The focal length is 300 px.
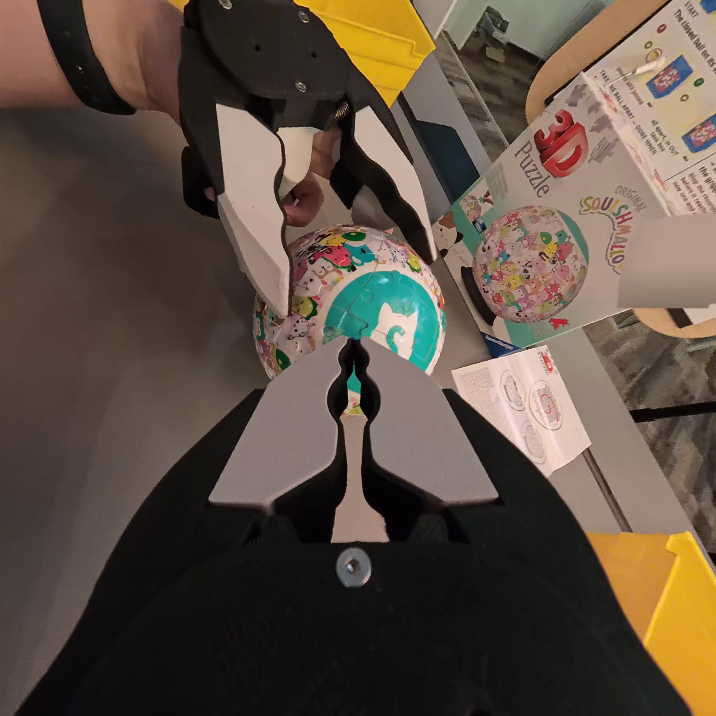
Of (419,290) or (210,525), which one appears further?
(419,290)

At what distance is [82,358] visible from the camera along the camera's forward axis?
0.193 m

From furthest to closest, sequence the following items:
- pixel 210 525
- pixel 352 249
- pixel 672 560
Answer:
pixel 672 560
pixel 352 249
pixel 210 525

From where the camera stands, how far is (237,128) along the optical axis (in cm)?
13.0

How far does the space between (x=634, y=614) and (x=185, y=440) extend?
0.346 metres

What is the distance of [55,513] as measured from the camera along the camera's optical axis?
0.166 metres

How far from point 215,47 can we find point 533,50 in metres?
5.134

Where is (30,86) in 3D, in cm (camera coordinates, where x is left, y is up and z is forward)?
(19.3, 16.0, 17.6)

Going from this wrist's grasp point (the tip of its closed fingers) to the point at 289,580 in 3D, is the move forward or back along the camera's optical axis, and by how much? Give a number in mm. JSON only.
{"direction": "back", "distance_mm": 96}

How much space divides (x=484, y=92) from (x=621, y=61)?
321.6 centimetres

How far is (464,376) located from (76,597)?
0.346m

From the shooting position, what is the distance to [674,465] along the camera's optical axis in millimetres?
1989

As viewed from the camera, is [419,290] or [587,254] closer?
[419,290]

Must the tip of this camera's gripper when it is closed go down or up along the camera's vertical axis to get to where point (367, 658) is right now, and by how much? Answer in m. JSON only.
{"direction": "down", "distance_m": 0.048}

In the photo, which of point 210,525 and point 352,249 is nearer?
point 210,525

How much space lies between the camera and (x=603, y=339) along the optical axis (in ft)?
6.979

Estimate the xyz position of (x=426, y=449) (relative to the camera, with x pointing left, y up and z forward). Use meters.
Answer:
(-0.017, -0.023, 0.076)

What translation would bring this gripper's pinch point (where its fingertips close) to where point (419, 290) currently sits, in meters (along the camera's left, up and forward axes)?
(-0.034, 0.029, 0.017)

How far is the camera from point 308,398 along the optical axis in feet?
0.303

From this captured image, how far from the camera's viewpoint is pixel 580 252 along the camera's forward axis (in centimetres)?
27.7

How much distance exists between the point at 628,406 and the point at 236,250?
261.7 centimetres

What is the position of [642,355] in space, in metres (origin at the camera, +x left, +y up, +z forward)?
(-2.215, 0.022, 2.337)

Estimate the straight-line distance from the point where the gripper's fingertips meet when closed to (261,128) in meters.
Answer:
0.105

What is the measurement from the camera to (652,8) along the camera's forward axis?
284 mm

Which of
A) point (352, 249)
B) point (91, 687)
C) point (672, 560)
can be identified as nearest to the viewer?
point (91, 687)

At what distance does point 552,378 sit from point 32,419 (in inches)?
20.63

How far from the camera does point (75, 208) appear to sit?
218mm
